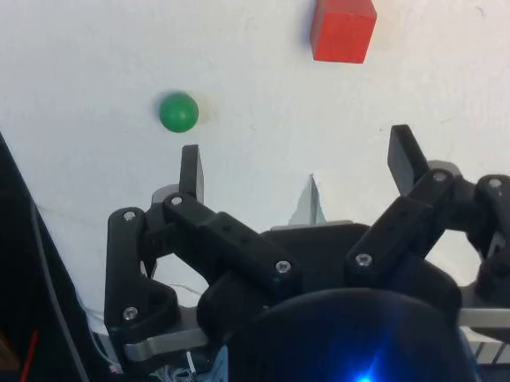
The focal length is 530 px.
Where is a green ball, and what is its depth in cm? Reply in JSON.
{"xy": [179, 108], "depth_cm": 57.9}
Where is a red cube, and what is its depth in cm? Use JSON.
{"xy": [344, 22], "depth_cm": 49.3}
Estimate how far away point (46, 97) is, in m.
0.614
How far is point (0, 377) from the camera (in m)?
1.135
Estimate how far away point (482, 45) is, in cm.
56.1
